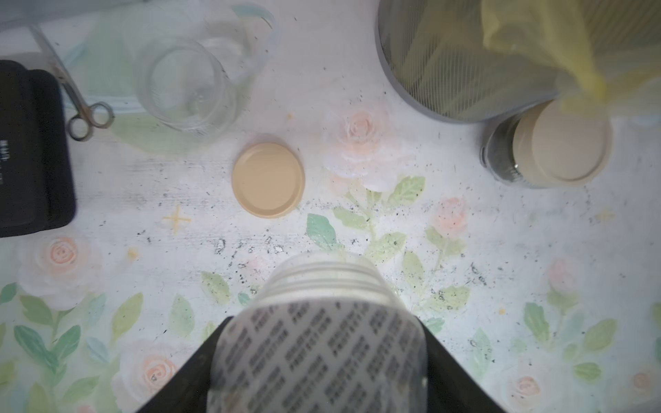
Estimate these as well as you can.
What's the sideways correction so the jaws line up with the loose tan lid at <267, 181> (m)? -> left 0.063 metres
Left or right: where is the closed jar at <558, 146> relative to the jaws? -> right
From the tips of the fingers, how far forward along the approach axis is the loose tan lid at <267, 181> (m)? -> 0.181 metres
In the wrist cam view, is the closed jar at <558, 146> up or down from where the gripper points, and by how much (m)? -> up 0.032 metres
What's the depth of the closed jar at <558, 146> in this frame (m)? -> 0.217 metres
